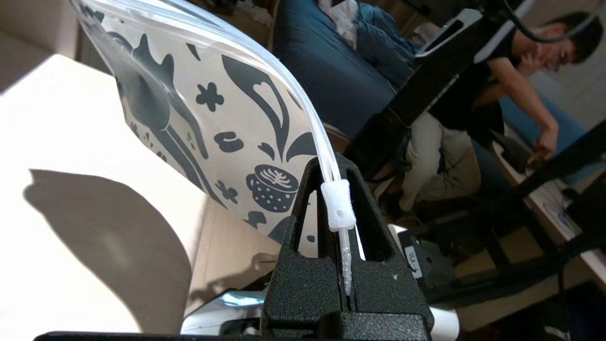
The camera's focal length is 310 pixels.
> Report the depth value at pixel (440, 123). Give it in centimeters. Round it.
167 cm.
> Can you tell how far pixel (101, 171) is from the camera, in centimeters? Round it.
28 cm.
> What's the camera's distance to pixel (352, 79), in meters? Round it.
1.49 m.
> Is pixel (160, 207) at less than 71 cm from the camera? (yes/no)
Yes.
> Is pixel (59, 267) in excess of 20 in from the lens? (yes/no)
No.
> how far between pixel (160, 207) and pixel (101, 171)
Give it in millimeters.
63 mm.
